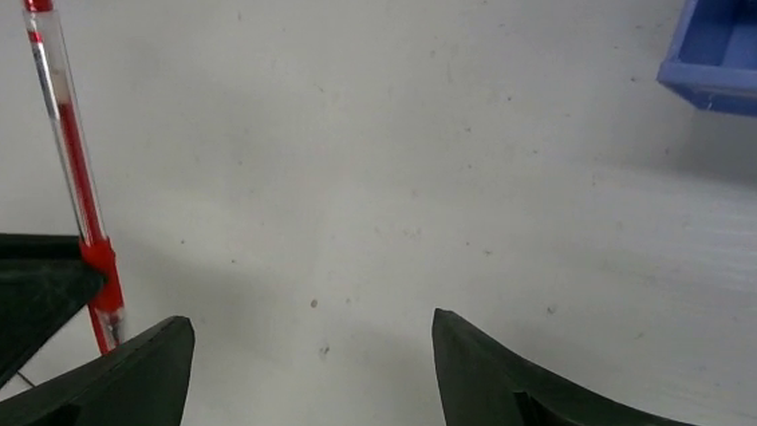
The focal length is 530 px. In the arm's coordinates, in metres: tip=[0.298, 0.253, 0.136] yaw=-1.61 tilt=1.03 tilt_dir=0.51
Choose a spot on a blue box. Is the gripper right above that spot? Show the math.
Blue box: pixel (722, 10)
Where the gripper would land: (482, 287)
Gap right in the image ≈ 0.087 m
Gap up in the image ≈ 0.082 m
Image right, in the arm's axes = (cos(yaw), sin(yaw)) = (cos(-1.61), sin(-1.61)) = (-0.039, -0.999)
Image up, in the arm's axes = (-sin(yaw), cos(yaw)) = (0.999, -0.039)
Move = gap right × image right + gap up × image up = 0.087 × (-0.039, -0.999) + 0.082 × (0.999, -0.039) = (0.079, -0.090) m
Target = tip + move = (0.298, 0.253) + (0.079, -0.090) = (0.377, 0.163) m
Length of the move = √(0.079² + (-0.090)²) = 0.120 m
Lined up (within 0.02 m)? 0.120 ≥ 0.02, so no
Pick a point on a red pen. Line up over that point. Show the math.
Red pen: pixel (40, 16)
Where the gripper would land: (482, 287)
Gap right in the image ≈ -0.053 m
Gap up in the image ≈ 0.086 m
Image right, in the arm's axes = (cos(yaw), sin(yaw)) = (cos(-1.61), sin(-1.61)) = (-0.039, -0.999)
Image up, in the arm's axes = (-sin(yaw), cos(yaw)) = (0.999, -0.039)
Move = gap right × image right + gap up × image up = -0.053 × (-0.039, -0.999) + 0.086 × (0.999, -0.039) = (0.088, 0.050) m
Target = tip + move = (0.298, 0.253) + (0.088, 0.050) = (0.386, 0.303) m
Length of the move = √(0.088² + 0.050²) = 0.101 m
Lined up before the move (within 0.02 m)? 0.101 ≥ 0.02, so no
